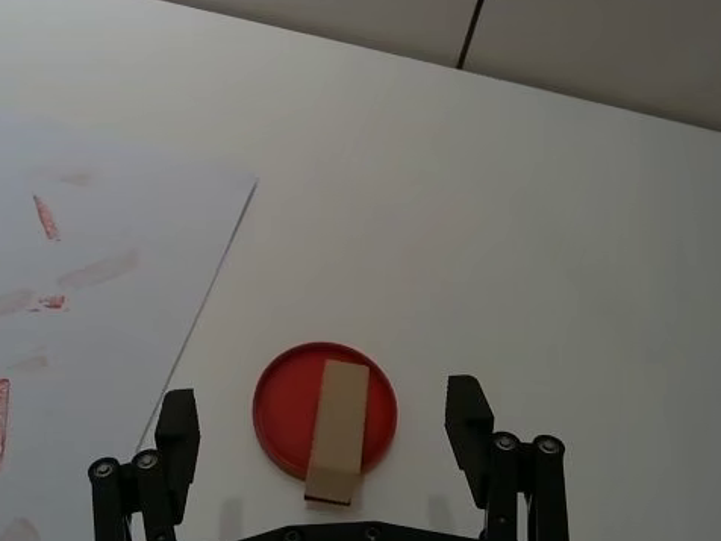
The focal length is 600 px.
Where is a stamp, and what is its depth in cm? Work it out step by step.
Location: (337, 432)
Endpoints: (329, 501), (351, 364)
Span in the image = √((351 − 329)² + (501 − 364)²) = 139 px
Real span ≈ 5.3 cm
Distance = focal length × real span ÷ span in the image = 600 × 5.3 ÷ 139 = 22.9 cm
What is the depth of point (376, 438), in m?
0.263
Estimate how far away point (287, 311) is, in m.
0.304
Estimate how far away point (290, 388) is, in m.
0.272
